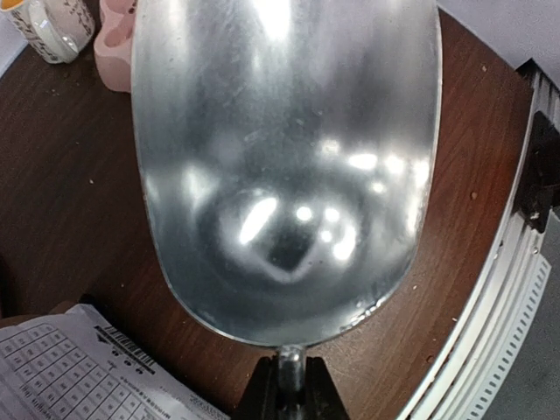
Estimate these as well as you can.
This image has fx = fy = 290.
Query: The surface at 486,334 nearer to the lens than the surface at 105,383? (Y/N)
Result: N
Query: The surface at 229,407 nearer to the lens than the surface at 207,251? (Y/N)
Result: N
Query: The surface at 254,316 nearer to the lens than the surface at 215,378? (Y/N)
Result: Y
Query: Find the distance between the surface at 486,334 and the surface at 105,383.
Result: 38.3 centimeters
Query: From this vantage point, how far off is the surface at 415,348?
Result: 27.1 centimeters
